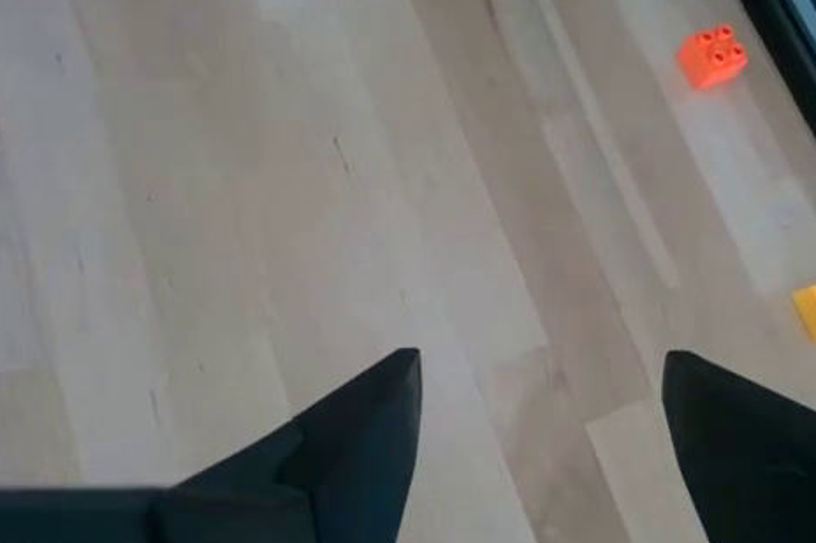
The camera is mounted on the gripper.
**Question:** The orange-red block @ (713, 55) sits toward which compass direction, east or west, if this photo was taken with the camera level and looking north?
**Answer:** east

**Question:** Sliding the camera sideways to centre the orange-red block @ (713, 55), which way should it move, left or right?
**Answer:** right

